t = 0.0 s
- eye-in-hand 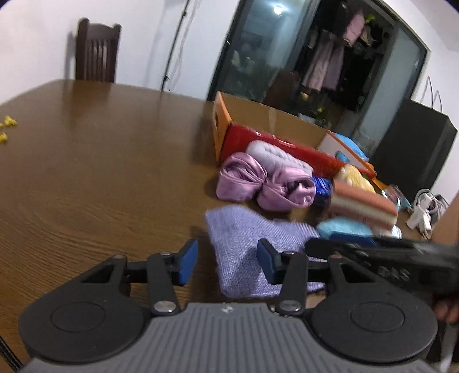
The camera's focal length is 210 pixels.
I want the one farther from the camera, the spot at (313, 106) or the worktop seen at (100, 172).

The spot at (313, 106)

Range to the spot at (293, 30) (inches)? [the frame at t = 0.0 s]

60.6 inches

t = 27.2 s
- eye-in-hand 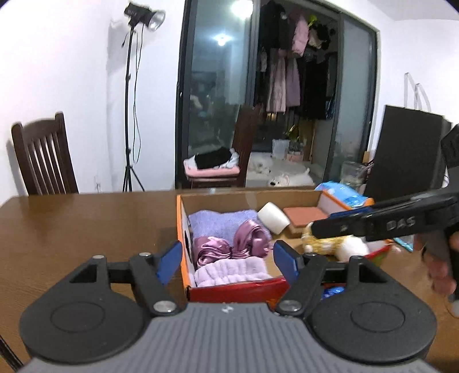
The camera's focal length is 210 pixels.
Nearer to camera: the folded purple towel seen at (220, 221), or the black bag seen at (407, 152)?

The folded purple towel

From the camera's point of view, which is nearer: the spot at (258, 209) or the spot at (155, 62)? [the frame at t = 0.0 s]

The spot at (258, 209)

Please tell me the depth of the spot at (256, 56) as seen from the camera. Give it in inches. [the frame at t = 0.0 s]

67.4 inches

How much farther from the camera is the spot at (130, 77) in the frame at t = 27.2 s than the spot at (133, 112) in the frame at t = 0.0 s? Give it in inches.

37.4 inches

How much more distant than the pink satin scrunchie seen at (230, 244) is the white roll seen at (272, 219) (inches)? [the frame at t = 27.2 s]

2.3 inches

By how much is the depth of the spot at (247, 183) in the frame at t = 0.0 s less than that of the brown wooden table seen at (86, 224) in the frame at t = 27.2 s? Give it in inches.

4.8 inches

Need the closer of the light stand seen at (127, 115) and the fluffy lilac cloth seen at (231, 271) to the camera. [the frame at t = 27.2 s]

The fluffy lilac cloth

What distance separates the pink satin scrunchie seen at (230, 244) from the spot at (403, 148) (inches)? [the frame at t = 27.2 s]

21.9 inches

